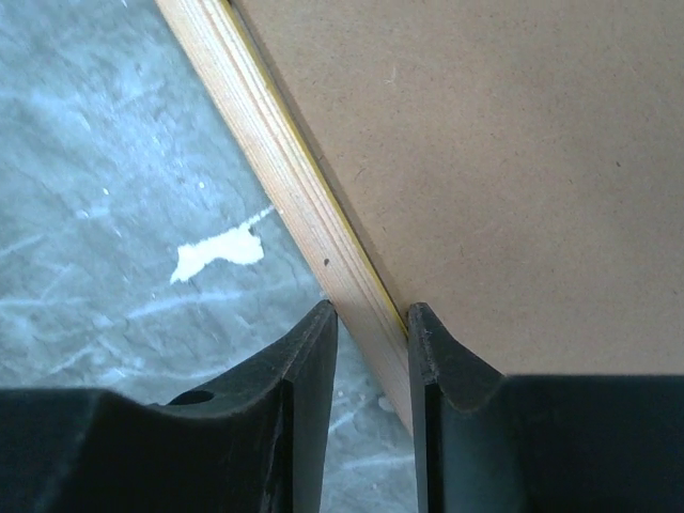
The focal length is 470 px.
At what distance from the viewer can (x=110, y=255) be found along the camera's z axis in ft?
0.536

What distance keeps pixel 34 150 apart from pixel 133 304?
5.7 cm

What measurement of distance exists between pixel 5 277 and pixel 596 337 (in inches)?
8.07

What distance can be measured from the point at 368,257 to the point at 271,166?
0.139ft

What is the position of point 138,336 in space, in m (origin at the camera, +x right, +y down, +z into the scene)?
(-0.071, 0.028, 0.171)

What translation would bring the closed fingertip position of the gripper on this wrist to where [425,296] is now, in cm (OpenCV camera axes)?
(1.8, -0.4, 0.9)

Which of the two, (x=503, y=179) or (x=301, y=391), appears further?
(x=503, y=179)

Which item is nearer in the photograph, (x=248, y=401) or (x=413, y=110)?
(x=248, y=401)

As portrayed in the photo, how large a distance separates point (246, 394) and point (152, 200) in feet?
0.330

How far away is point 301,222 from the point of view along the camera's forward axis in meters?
0.148

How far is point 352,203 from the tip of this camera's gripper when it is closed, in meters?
0.036

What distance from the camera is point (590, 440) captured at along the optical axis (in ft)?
0.096

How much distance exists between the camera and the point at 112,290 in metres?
0.167

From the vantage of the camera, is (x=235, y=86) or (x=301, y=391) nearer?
(x=301, y=391)

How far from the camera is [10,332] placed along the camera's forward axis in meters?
0.173

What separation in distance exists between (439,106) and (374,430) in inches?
4.73

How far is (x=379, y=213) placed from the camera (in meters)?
0.151

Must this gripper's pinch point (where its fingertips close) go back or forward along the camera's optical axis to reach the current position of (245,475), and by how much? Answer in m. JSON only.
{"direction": "back", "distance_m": 0.095}

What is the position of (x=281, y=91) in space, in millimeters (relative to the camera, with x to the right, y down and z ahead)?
(-18, -50, 143)

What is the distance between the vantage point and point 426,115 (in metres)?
0.142

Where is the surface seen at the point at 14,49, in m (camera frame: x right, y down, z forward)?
(-0.096, -0.061, 0.147)

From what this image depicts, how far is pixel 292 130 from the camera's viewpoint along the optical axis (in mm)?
141

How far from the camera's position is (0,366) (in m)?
0.177

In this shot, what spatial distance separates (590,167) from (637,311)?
0.182 feet

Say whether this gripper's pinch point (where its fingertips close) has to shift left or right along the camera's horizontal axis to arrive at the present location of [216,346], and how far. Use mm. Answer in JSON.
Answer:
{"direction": "left", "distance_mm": 55}
